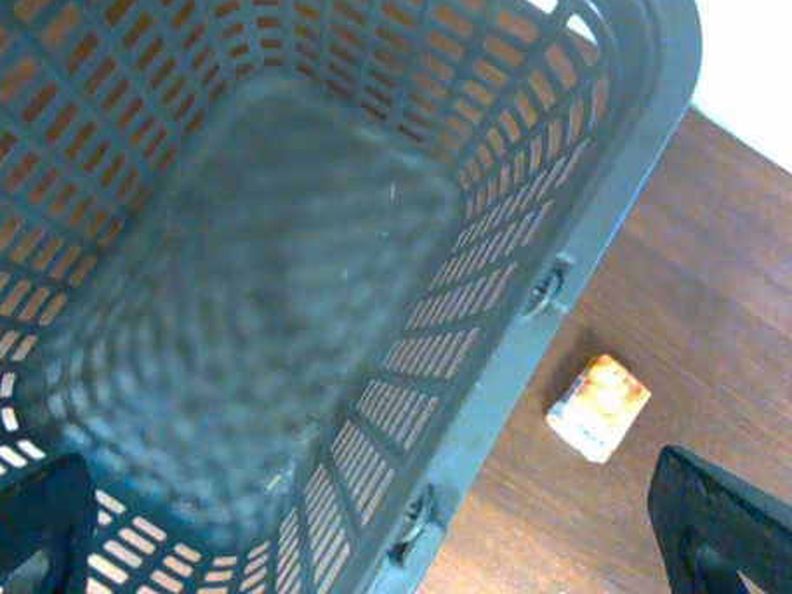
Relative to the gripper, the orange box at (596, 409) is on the right.
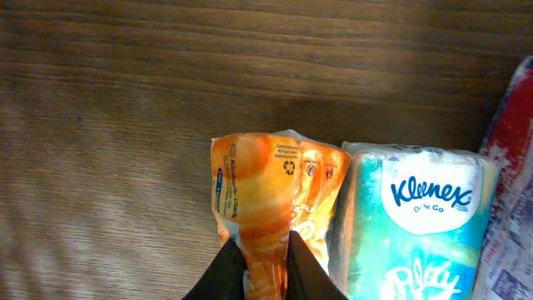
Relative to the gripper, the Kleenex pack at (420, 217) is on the right.
